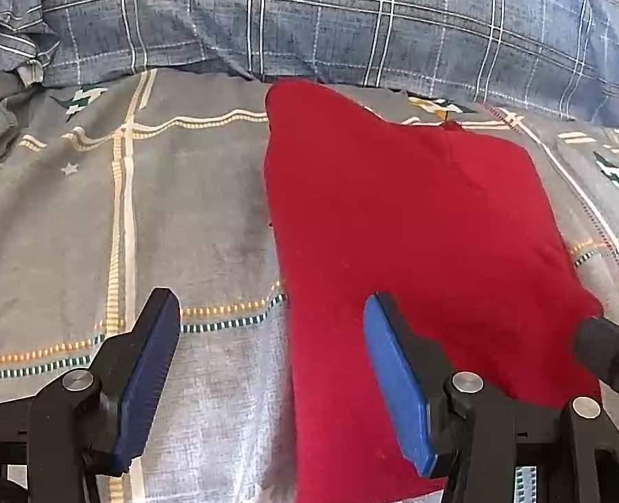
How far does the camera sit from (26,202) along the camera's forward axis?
10.21 inches

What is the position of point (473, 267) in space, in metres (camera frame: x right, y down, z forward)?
(0.080, 0.009, 0.198)

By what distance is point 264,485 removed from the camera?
0.573ft

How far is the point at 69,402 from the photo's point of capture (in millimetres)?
67

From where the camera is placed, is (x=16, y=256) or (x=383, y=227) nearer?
(x=383, y=227)

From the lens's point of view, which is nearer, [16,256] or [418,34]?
[16,256]

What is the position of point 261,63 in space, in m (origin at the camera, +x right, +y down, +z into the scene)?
(-0.054, -0.218, 0.459)

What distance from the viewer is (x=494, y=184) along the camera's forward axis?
9.97 inches

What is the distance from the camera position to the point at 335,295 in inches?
7.47

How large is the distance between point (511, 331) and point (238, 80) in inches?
15.30

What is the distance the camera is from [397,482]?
0.527ft

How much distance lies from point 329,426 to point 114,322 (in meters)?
0.130

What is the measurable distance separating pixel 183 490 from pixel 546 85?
2.064ft

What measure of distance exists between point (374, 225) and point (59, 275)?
19.1 cm

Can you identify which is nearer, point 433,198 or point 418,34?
point 433,198

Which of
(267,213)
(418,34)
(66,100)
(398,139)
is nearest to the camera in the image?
(398,139)

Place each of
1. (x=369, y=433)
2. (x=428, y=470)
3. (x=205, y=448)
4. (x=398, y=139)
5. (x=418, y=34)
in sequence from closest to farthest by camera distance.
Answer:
(x=428, y=470), (x=369, y=433), (x=205, y=448), (x=398, y=139), (x=418, y=34)

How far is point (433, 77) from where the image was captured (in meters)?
0.493

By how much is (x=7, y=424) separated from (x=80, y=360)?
0.516ft

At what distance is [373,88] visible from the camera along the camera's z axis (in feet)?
1.593

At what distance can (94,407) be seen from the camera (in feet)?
0.233

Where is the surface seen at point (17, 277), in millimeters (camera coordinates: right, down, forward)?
(-184, 22, 225)

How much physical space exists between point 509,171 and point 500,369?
150mm
